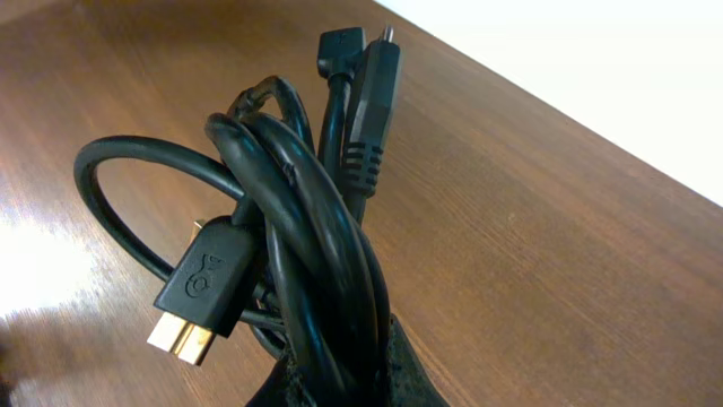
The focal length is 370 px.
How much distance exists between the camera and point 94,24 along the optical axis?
690mm

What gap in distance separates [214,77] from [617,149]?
619 mm

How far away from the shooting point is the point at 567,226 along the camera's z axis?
1.463 feet

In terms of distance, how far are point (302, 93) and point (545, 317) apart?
0.45m

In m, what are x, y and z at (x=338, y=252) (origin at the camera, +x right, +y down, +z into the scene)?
(-0.004, 0.010, 0.075)

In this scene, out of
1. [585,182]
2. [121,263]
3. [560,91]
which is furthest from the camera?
[560,91]

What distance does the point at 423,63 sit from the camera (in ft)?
1.98

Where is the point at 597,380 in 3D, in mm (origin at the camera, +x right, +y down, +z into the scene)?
(237, 177, 361)

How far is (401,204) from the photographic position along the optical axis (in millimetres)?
471

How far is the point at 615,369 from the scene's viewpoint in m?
0.37

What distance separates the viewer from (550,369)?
36.7 centimetres

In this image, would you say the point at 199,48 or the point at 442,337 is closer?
the point at 442,337

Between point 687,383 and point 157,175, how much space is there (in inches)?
25.73

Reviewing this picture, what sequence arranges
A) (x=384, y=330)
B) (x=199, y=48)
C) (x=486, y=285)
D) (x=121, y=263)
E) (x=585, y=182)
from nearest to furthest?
(x=384, y=330)
(x=486, y=285)
(x=121, y=263)
(x=585, y=182)
(x=199, y=48)

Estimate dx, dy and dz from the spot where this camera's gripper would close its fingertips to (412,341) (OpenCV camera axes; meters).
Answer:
(0.057, 0.112, 0.290)

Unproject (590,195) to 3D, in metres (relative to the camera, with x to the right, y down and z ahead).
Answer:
(0.297, -0.009, 0.468)

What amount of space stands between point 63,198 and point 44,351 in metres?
0.20

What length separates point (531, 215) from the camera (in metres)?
0.46

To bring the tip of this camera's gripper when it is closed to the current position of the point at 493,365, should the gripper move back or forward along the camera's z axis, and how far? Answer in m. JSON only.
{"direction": "forward", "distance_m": 0.276}

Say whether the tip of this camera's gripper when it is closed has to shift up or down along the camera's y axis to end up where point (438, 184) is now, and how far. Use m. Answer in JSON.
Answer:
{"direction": "up", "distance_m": 0.057}

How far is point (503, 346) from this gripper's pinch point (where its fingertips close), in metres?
0.34

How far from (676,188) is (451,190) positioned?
28.8 centimetres

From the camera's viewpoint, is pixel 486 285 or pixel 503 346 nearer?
pixel 503 346

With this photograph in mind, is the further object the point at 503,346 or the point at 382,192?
the point at 382,192

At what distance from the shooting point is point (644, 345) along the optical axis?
376mm

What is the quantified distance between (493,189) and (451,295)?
6.15 inches

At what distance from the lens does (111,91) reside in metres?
0.59
